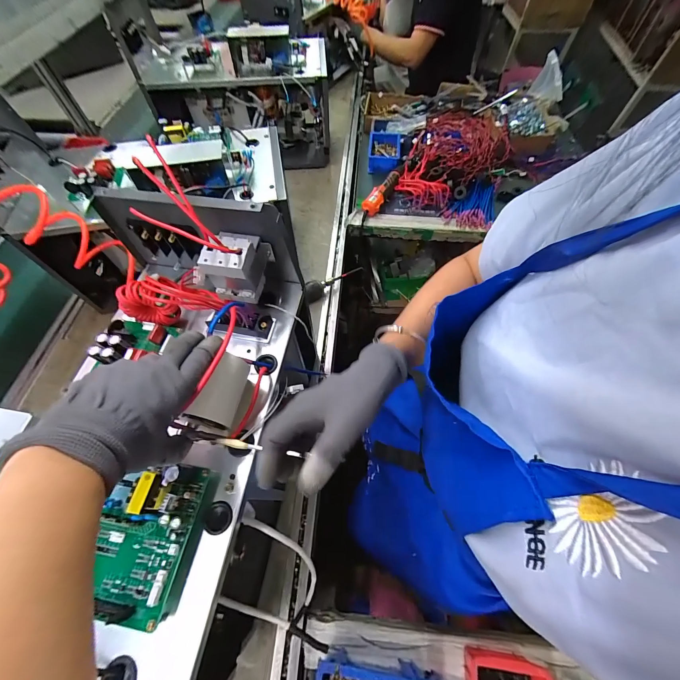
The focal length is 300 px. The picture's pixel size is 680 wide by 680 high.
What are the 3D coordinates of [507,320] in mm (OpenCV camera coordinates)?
(131, -15, 232)

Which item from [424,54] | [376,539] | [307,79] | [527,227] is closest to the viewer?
[527,227]

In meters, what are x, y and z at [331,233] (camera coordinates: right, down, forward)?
(-0.024, -0.313, 0.870)

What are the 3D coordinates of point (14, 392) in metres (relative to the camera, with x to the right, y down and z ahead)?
(-0.751, 0.121, 0.685)

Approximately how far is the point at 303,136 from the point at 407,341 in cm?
99.0

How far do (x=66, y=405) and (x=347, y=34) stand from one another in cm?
170.6

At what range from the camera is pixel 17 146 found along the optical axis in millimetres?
595

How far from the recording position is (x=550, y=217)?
0.792ft

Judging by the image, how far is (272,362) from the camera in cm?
39.4

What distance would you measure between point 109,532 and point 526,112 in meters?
1.48

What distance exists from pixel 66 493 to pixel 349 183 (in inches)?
40.16

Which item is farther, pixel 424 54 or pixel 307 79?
pixel 424 54

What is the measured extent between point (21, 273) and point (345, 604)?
113.3 centimetres

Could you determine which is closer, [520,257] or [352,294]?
[520,257]

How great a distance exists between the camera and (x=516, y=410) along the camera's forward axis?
196mm

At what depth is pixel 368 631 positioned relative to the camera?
1.411 feet

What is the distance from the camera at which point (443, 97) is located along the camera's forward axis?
1021 millimetres

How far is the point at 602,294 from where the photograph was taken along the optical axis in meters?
0.17

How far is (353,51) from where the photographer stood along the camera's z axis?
1.31 metres

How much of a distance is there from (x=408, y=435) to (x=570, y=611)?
295mm

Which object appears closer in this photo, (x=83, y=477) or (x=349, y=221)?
(x=83, y=477)

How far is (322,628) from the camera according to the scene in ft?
1.42

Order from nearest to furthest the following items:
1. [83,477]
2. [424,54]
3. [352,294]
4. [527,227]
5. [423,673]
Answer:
[83,477]
[527,227]
[423,673]
[352,294]
[424,54]
